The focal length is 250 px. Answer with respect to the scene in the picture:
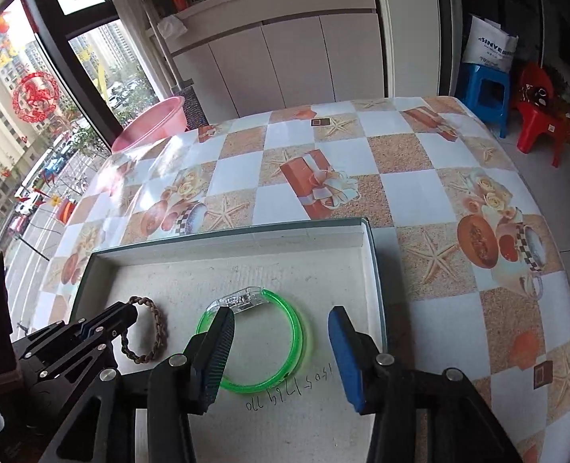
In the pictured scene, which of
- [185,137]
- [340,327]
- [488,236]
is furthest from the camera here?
[185,137]

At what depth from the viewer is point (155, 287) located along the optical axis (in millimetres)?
208

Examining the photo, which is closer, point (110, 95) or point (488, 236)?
point (488, 236)

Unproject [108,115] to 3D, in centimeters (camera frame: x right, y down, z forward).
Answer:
(-82.1, -57.1, 84.0)

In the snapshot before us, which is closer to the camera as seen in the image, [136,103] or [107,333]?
[107,333]

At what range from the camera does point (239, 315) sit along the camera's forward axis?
0.174 metres

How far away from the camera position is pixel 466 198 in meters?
0.187

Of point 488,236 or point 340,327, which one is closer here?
point 340,327

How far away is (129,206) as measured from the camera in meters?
0.307

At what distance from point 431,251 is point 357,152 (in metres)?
0.139

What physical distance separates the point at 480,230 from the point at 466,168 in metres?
0.082

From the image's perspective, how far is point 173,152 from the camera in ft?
1.197

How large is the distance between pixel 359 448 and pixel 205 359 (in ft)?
0.390

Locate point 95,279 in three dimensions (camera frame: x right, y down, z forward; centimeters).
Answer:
(-21.7, 5.0, 21.5)

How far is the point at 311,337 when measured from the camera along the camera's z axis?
0.154 metres

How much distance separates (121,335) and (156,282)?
64 mm

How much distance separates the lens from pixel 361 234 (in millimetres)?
173

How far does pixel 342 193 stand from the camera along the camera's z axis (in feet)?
0.746

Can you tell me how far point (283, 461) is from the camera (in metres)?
0.105

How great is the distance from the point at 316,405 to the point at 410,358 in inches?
2.74

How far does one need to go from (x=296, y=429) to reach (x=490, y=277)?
0.183 meters

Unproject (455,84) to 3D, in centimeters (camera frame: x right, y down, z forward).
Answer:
(88.8, -79.4, 88.2)

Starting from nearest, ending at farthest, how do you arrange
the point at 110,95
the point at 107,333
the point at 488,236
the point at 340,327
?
the point at 340,327
the point at 107,333
the point at 488,236
the point at 110,95
